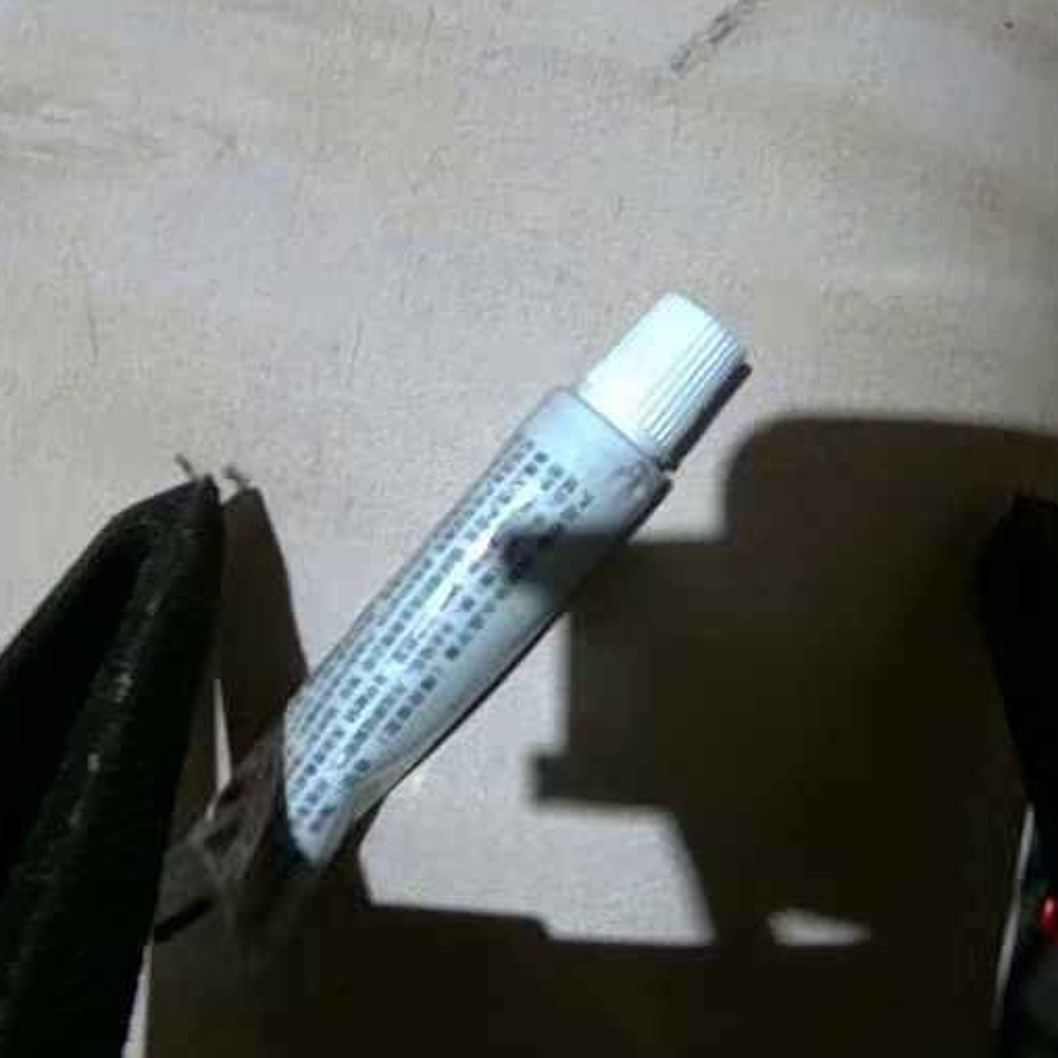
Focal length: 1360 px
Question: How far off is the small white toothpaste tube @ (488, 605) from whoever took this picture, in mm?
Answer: 116 millimeters

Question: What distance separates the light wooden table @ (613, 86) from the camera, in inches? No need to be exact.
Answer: 5 inches

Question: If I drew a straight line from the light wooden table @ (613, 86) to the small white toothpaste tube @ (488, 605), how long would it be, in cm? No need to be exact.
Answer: 5 centimeters

